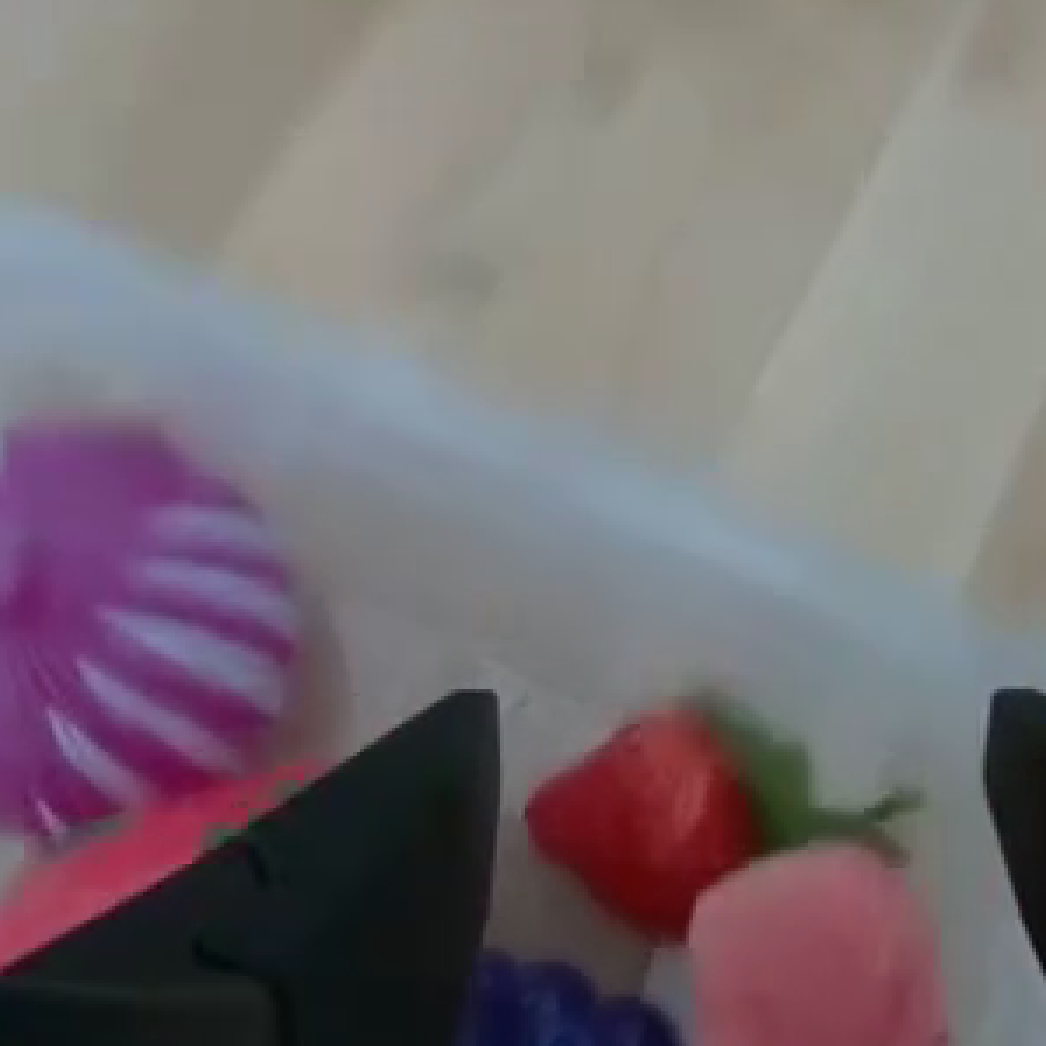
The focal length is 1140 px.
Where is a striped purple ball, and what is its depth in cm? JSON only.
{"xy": [85, 624], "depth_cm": 13.3}
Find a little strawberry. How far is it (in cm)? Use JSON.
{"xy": [655, 813], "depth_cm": 14.6}
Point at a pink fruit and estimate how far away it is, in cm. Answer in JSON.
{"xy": [813, 984], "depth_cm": 12.8}
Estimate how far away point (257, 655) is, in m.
0.14
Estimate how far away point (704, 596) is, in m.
0.18
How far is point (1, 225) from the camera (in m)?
0.20
